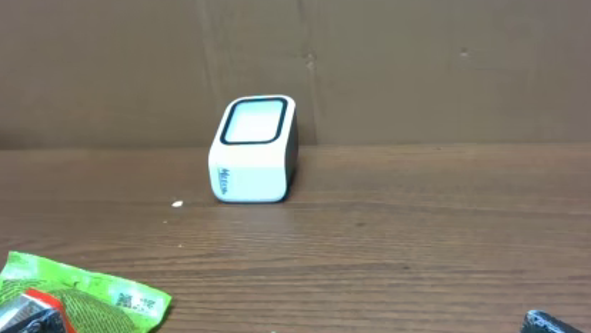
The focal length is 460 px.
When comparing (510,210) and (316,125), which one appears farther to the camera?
(316,125)

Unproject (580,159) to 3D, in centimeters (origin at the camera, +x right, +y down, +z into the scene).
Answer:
(32.2, -0.8, 52.4)

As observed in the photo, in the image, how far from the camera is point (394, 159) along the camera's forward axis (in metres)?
0.583

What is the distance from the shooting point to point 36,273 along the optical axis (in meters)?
0.370

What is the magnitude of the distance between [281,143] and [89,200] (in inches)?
10.55

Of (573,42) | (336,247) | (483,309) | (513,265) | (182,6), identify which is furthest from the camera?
(182,6)

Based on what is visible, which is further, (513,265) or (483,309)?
(513,265)

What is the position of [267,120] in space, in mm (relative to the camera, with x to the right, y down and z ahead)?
(-33, -53, 541)

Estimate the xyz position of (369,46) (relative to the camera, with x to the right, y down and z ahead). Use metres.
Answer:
(0.092, -0.151, 0.582)

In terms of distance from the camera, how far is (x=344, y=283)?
0.386 metres

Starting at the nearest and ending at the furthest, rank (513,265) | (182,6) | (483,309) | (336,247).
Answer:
1. (483,309)
2. (513,265)
3. (336,247)
4. (182,6)

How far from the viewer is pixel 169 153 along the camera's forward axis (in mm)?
701

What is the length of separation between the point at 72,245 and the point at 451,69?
0.483 m

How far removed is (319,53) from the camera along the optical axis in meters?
0.603

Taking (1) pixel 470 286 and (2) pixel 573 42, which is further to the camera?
(2) pixel 573 42

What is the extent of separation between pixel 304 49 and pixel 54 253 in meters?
0.382

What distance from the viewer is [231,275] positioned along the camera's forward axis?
1.358 feet

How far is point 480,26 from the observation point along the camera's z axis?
0.538 m

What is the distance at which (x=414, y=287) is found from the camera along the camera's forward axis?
0.370 metres

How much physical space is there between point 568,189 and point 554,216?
59mm

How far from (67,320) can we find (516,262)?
1.142ft

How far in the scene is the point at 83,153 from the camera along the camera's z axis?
0.749 meters

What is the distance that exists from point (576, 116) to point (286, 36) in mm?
368
